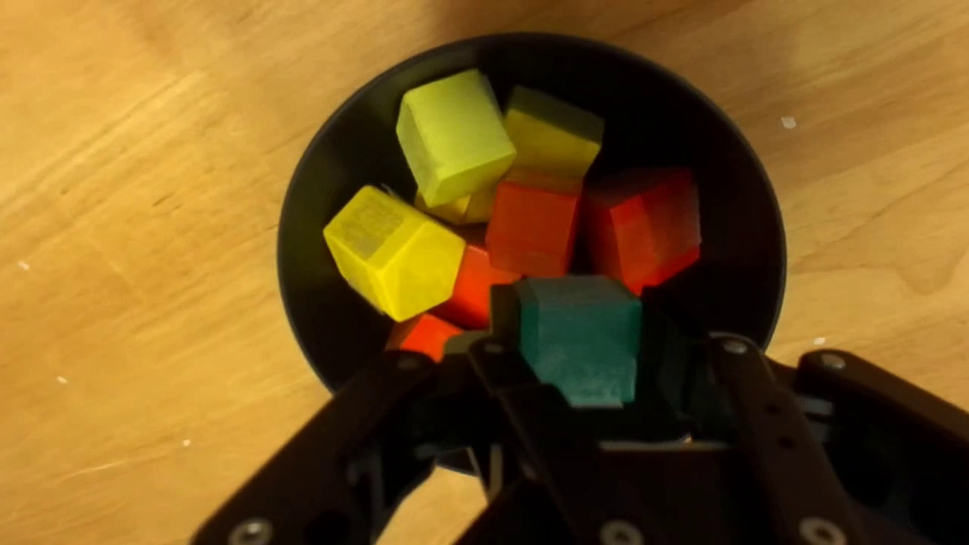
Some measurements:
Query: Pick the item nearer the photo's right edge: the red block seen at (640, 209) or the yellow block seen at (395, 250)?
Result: the red block
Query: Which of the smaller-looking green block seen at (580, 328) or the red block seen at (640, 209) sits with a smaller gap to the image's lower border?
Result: the smaller-looking green block
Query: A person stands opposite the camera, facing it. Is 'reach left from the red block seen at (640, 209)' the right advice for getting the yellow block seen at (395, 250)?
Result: no
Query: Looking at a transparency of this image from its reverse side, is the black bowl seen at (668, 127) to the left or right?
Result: left
